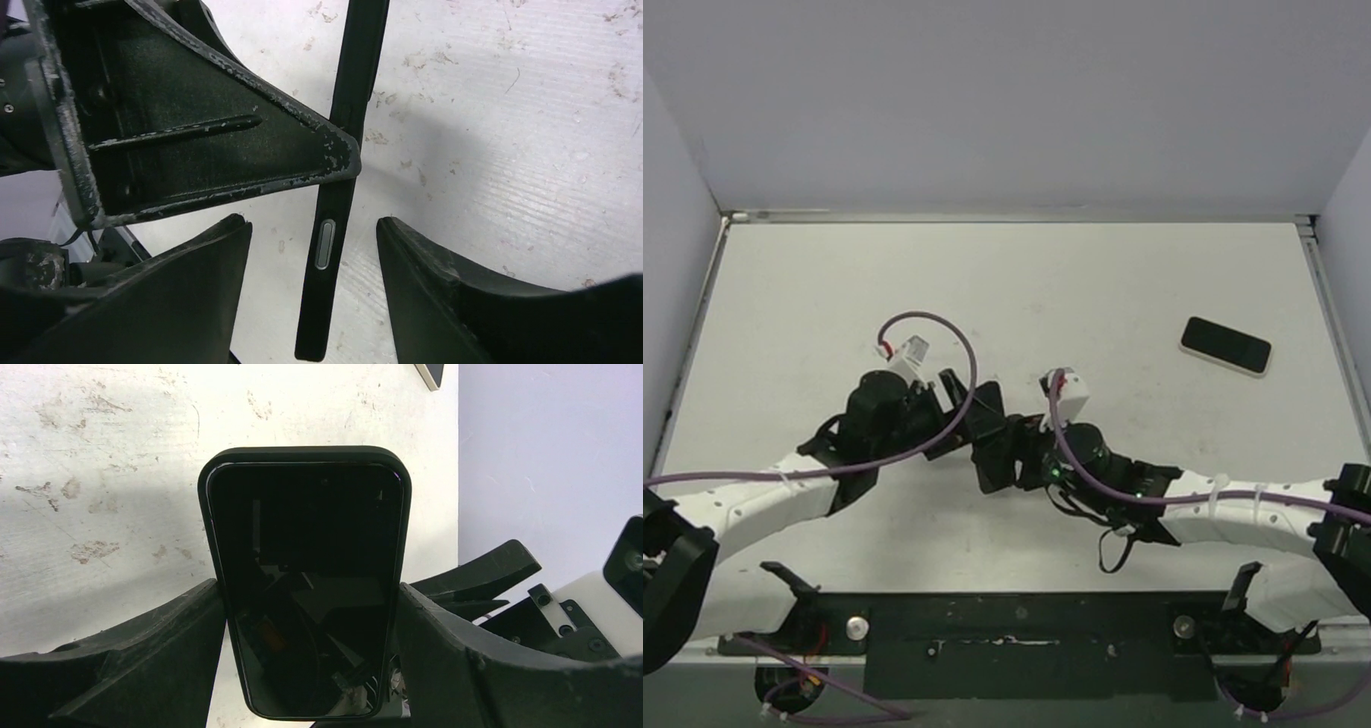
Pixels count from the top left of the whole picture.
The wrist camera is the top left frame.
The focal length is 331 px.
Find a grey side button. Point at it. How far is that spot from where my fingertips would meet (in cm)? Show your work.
Where the fingertips would meet: at (311, 221), depth: about 14.9 cm
Grey side button: at (324, 245), depth: about 11.6 cm
Ahead = object depth - fingertip depth = 11.6 - 14.9 = -3.3 cm
Right of the fingertips: about 0.5 cm
Down from the fingertips: about 0.4 cm
Straight-line distance = sqrt(ahead^2 + right^2 + down^2) = sqrt((-3.3)^2 + 0.5^2 + 0.4^2) = 3.4 cm
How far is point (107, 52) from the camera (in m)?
0.099
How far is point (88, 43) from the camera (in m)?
0.095
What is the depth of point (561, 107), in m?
0.194
